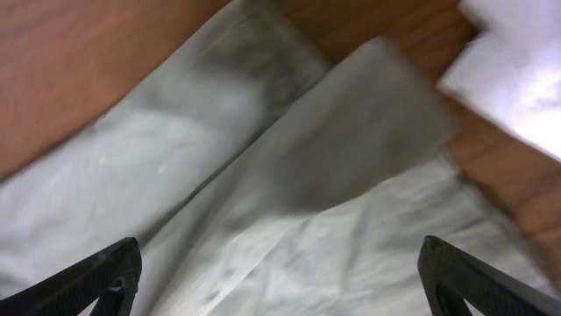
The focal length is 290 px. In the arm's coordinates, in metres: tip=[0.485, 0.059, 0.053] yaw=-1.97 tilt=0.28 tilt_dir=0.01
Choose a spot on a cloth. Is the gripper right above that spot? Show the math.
Cloth: pixel (267, 194)
Going straight down, the gripper lands at: (290, 205)
Gap right in the image ≈ -0.012 m
Gap up in the image ≈ 0.006 m
Image right, in the arm's axes = (cos(yaw), sin(yaw)) = (cos(-1.97), sin(-1.97)) = (-0.389, -0.921)
Image up, in the arm's axes = (-sin(yaw), cos(yaw)) = (0.921, -0.389)
Move = gap right × image right + gap up × image up = -0.012 × (-0.389, -0.921) + 0.006 × (0.921, -0.389) = (0.010, 0.009) m
Goal = tip + move = (0.485, 0.059) + (0.010, 0.009) = (0.495, 0.068) m
Distance to move = √(0.010² + 0.009²) = 0.013 m
Lined up (within 0.02 m)? 0.013 < 0.02, so yes
